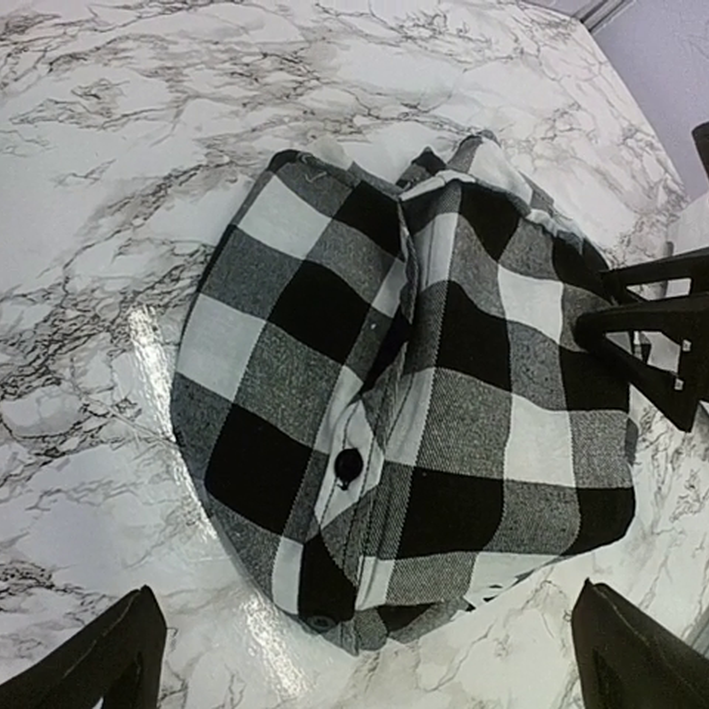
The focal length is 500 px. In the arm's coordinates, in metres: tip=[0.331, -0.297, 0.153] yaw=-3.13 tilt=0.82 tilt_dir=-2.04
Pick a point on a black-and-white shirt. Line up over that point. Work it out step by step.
Black-and-white shirt: pixel (402, 435)
Spot straight below the gripper: (249, 561)
Error right in the picture ≈ 0.048 m
Error up in the picture ≈ 0.050 m
Picture right, in the arm's axes = (cos(yaw), sin(yaw)) = (cos(-3.13), sin(-3.13)) = (-1.000, -0.012)
Picture up, in the arm's axes = (-sin(yaw), cos(yaw)) = (0.012, -1.000)
Move = error right * picture right + error up * picture up = 0.048 * (-1.000, -0.012) + 0.050 * (0.012, -1.000) = (-0.047, -0.051) m
Target = tip + move = (0.331, -0.297) + (-0.047, -0.051) = (0.284, -0.348) m
Length of the move = sqrt((-0.047)^2 + (-0.051)^2) = 0.069 m
Lined up before moving (within 0.02 m)? 0.069 >= 0.02, so no
